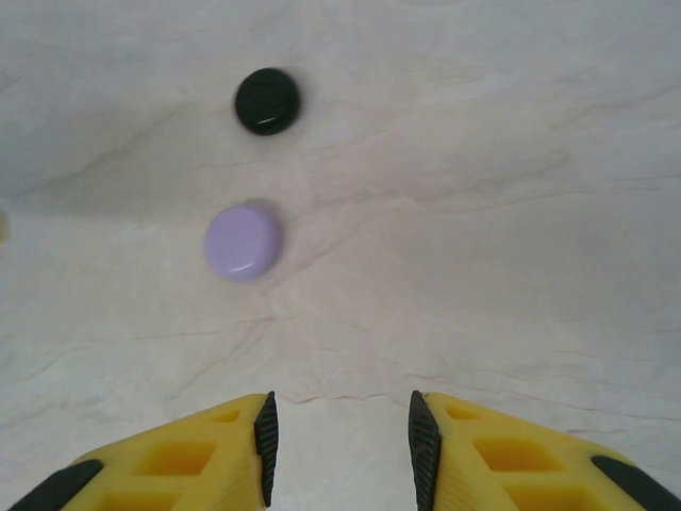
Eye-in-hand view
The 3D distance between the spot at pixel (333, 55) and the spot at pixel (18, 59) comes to 31.8 centimetres.
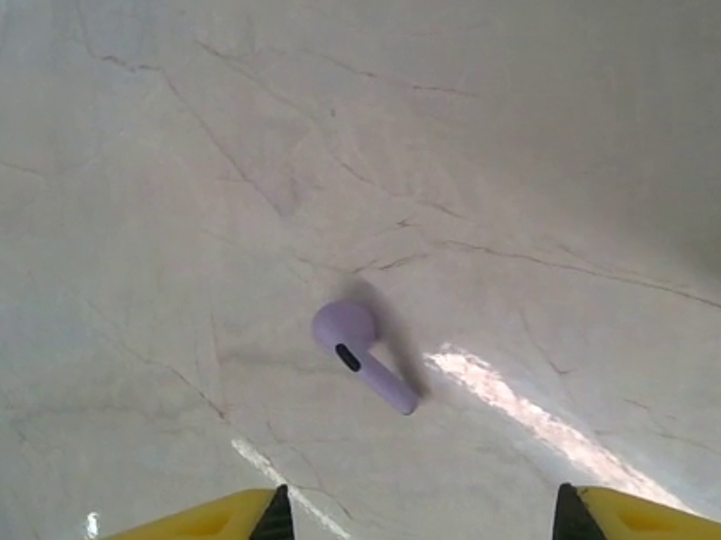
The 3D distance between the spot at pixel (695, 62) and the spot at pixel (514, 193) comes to 4.3 centimetres.
